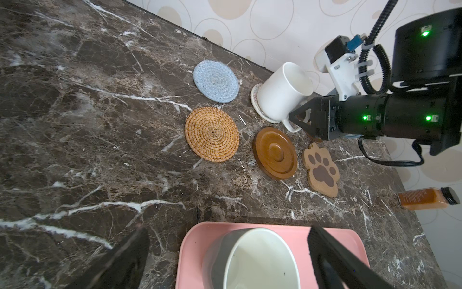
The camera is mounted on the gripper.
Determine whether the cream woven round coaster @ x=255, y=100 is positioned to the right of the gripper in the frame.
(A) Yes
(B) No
A
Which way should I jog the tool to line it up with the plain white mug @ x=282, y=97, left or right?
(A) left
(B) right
B
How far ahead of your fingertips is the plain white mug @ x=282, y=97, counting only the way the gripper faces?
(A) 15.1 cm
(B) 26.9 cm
B
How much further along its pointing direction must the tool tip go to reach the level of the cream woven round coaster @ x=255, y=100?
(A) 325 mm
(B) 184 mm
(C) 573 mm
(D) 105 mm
A
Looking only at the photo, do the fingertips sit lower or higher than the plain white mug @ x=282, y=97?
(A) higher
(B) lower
B
